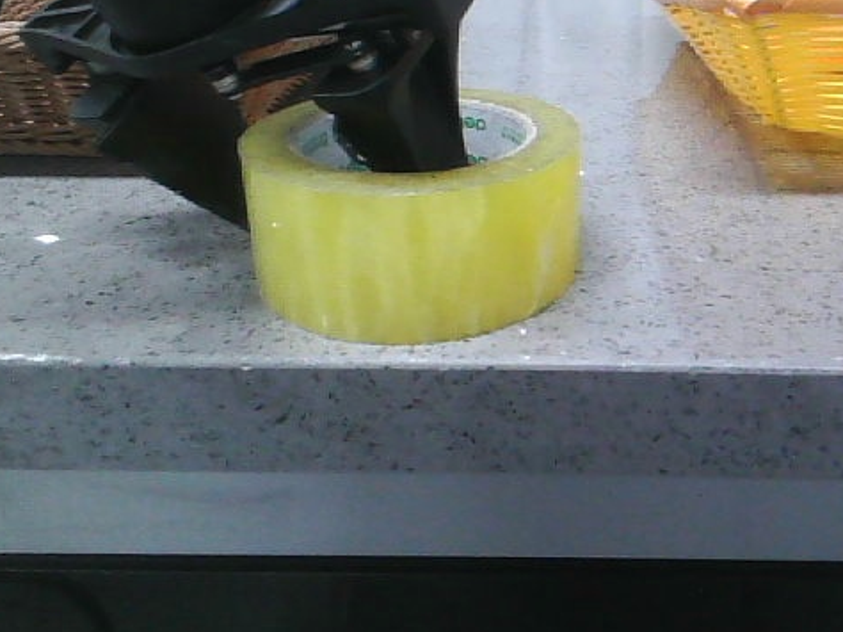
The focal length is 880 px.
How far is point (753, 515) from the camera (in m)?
0.296
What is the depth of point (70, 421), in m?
0.261
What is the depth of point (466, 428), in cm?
26.0
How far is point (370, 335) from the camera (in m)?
0.258
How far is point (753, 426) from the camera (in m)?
0.257
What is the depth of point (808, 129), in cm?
36.5
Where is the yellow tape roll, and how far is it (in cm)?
(342, 248), 24.8 cm
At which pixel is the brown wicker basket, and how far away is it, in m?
(25, 102), 0.380 m
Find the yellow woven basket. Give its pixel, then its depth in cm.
(811, 64), 34.2 cm
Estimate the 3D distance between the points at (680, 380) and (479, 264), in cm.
6.7
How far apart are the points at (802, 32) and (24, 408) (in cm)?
29.1
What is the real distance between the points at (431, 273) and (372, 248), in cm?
1.8
